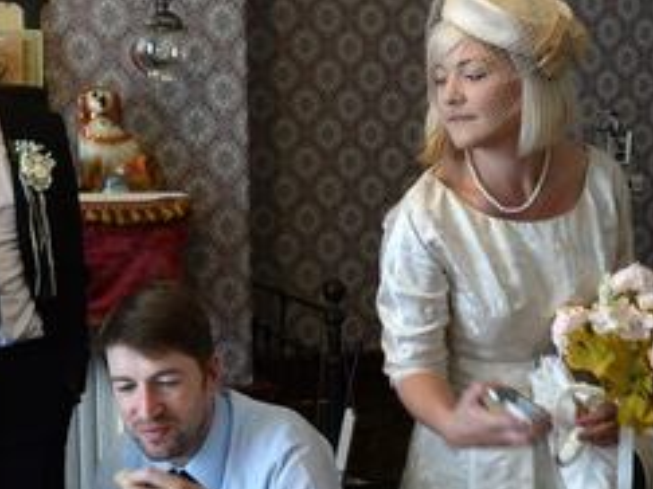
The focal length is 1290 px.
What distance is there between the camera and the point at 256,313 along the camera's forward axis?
515cm

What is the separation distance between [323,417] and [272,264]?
103 cm

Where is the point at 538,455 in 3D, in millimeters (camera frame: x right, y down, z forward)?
(333, 330, 1989)

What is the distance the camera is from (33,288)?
294 cm

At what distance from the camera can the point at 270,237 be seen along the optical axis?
5069 millimetres

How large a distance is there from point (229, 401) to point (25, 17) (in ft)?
8.62

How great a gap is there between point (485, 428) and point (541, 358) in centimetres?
13

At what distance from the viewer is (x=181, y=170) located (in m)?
4.36

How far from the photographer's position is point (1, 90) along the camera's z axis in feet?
13.5

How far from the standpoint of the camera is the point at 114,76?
430 centimetres

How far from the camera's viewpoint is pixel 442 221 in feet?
6.65

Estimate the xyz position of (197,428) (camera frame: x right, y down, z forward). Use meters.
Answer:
(-0.18, 0.26, 1.85)

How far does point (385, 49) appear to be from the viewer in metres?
5.21

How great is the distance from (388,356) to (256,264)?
9.83 feet

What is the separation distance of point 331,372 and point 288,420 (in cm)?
234

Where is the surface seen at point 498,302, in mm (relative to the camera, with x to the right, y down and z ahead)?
(269, 91, 2007)

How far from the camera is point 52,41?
425 cm

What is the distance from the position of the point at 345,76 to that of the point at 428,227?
10.5ft
